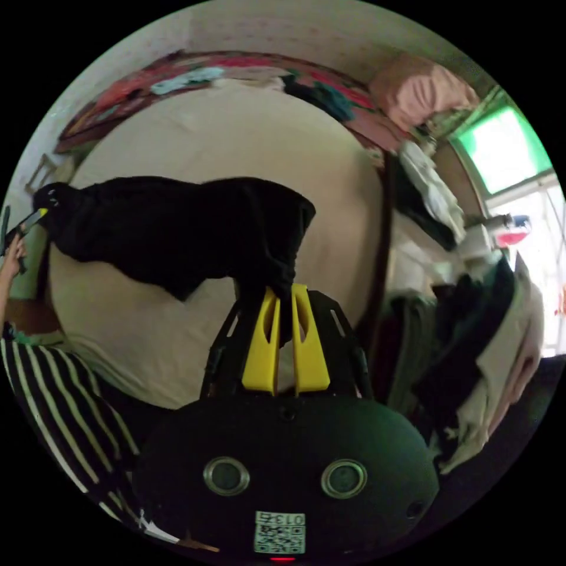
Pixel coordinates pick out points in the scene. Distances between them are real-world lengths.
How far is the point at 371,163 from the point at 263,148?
0.41 m

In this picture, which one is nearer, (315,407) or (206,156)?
(315,407)

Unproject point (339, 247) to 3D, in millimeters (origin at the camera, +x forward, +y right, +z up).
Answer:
(398, 139, 103)

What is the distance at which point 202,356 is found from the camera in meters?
0.31

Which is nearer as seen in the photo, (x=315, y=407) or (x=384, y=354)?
(x=315, y=407)

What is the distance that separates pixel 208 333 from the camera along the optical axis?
320mm

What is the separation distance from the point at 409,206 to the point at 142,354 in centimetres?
79.6

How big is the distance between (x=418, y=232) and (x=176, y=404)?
85.4 centimetres

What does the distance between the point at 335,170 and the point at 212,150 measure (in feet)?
1.21

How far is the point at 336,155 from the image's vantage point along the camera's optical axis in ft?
1.42

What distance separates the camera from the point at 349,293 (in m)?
0.39

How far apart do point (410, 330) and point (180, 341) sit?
49.3 cm

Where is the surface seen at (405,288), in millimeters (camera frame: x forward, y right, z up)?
(375, 326, 1)

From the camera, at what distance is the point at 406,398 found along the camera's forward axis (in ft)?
0.89

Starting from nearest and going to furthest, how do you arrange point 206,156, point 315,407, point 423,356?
point 315,407
point 423,356
point 206,156

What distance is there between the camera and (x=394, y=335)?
1.088ft

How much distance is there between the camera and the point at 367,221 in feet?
1.41

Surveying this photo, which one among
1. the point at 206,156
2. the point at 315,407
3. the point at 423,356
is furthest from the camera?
the point at 206,156

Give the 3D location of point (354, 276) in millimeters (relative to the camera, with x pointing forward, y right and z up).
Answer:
(402, 179, 29)

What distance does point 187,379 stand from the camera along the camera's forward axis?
302 mm

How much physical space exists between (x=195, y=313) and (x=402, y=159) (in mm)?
774

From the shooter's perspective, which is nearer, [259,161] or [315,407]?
[315,407]

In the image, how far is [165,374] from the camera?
0.29 metres
